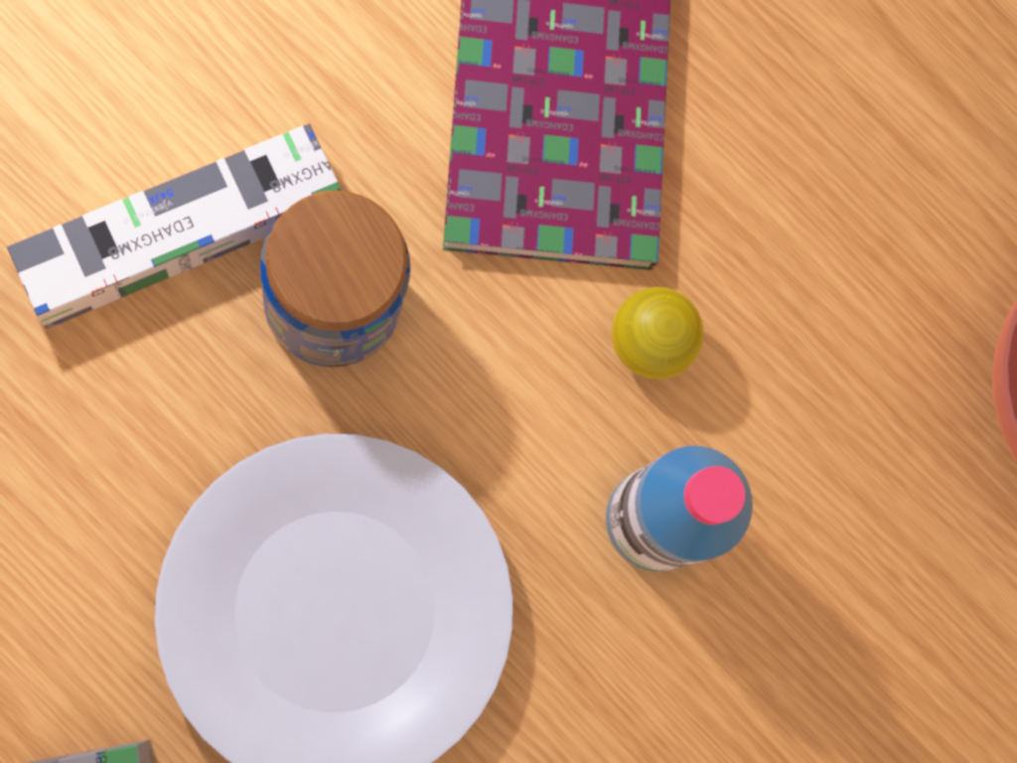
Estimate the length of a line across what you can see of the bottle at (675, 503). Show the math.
Physical size ≈ 6.1 cm
Edge pixels: (654, 461), (703, 560)
Size in pixels = √((703 − 654)² + (560 − 461)²) = 110 px
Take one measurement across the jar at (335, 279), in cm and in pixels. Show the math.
Physical size ≈ 8.3 cm
Edge pixels: (261, 279), (409, 279)
Size in pixels = 409 − 261 = 148 px
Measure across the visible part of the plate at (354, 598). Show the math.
Physical size ≈ 20.7 cm
Edge pixels: (156, 598), (511, 598)
Size in pixels = 511 − 156 = 355 px
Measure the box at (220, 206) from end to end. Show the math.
Physical size ≈ 19.3 cm
Edge pixels: (24, 288), (328, 162)
Size in pixels = √((328 − 24)² + (288 − 162)²) = 329 px
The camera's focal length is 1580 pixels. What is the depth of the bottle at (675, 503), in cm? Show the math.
Depth = focal length × physical size ÷ size in pixels = 1580 × 6.1 ÷ 110 = 87.6 cm
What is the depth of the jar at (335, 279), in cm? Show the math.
Depth = focal length × physical size ÷ size in pixels = 1580 × 8.3 ÷ 148 = 88.6 cm
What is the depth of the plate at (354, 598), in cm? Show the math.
Depth = focal length × physical size ÷ size in pixels = 1580 × 20.7 ÷ 355 = 92.1 cm
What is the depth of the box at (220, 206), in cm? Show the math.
Depth = focal length × physical size ÷ size in pixels = 1580 × 19.3 ÷ 329 = 92.7 cm
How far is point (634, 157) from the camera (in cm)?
99.7
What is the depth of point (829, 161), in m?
1.036
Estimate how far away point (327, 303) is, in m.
0.864
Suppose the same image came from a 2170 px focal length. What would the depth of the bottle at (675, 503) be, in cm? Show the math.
Depth = focal length × physical size ÷ size in pixels = 2170 × 6.1 ÷ 110 = 120.3 cm
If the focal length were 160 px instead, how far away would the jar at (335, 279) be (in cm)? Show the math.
Depth = focal length × physical size ÷ size in pixels = 160 × 8.3 ÷ 148 = 9.0 cm
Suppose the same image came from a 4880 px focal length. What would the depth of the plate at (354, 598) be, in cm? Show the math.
Depth = focal length × physical size ÷ size in pixels = 4880 × 20.7 ÷ 355 = 284.6 cm
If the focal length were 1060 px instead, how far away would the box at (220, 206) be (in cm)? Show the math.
Depth = focal length × physical size ÷ size in pixels = 1060 × 19.3 ÷ 329 = 62.2 cm
